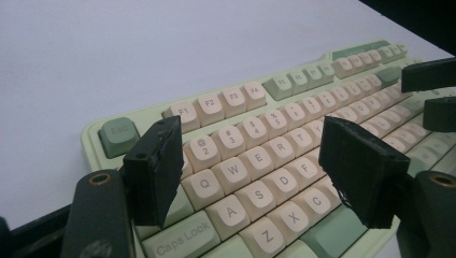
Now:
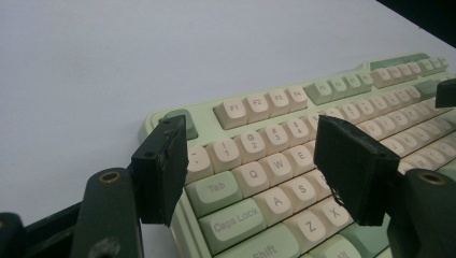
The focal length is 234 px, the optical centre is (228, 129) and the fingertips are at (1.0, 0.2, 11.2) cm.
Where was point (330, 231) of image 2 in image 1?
[289, 239]
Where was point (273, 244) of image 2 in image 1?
out of view
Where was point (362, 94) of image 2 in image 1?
[324, 85]
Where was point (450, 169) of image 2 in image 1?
[420, 147]
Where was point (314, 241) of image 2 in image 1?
[271, 252]
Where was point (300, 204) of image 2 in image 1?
[258, 211]
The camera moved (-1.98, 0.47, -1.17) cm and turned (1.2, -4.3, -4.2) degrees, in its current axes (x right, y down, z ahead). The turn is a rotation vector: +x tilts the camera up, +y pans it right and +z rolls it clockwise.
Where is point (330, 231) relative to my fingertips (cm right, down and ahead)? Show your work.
Same point in image 1: (289, 239)
Lens distortion: small
Without the rotation = (289, 239) rotated by (-1.2, 4.3, 4.2) degrees = (300, 252)
Parallax in x = 300 - 330 = -30 px
Pixels from centre = 300 - 228 = 72 px
Depth = (focal length * move right - pixels from centre * move ahead) / parallax = (234 * (-1.98) - 72 * (-1.17)) / (-30) = (-463.32 - (-84.24)) / (-30) = -379.08 / (-30) = 12.6 cm
Right of the camera ~ 5.6 cm
Down from the camera ~ 5.6 cm
From the fingertips = (right, down, depth) - fingertips = (5.6, 5.6, 12.6) - (1.0, 0.2, 11.2) = (4.6, 5.4, 1.4) cm
Between the fingers? no
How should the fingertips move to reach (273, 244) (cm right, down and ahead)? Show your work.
Same point in image 1: out of view, so can't triangulate
Depth by eye ~ 11.3 cm
Right of the camera = (x - centre x) * depth / focal length = (273 - 228) * 11.3 / 234 = 2.2 cm
Down from the camera = (y - centre y) * depth / focal length = (244 - 129) * 11.3 / 234 = 5.6 cm
From the fingertips = (right, down, depth) - fingertips = (2.2, 5.6, 11.3) - (1.0, 0.2, 11.2) = (1.2, 5.4, 0.1) cm
Between the fingers? no
